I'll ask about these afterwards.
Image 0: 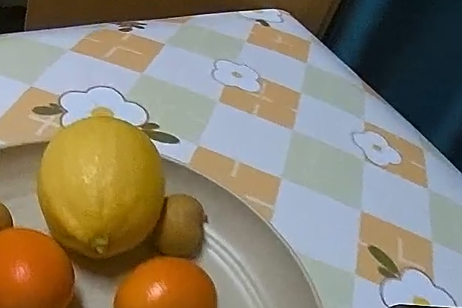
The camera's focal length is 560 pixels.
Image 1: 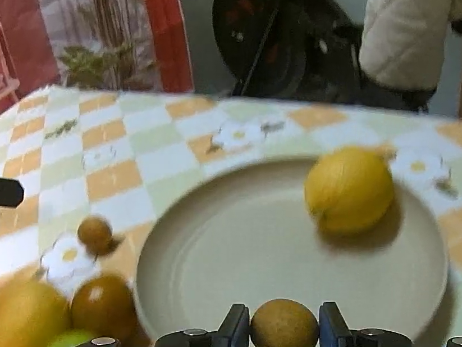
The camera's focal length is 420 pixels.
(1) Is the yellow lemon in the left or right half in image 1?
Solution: right
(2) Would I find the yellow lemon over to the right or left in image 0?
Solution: left
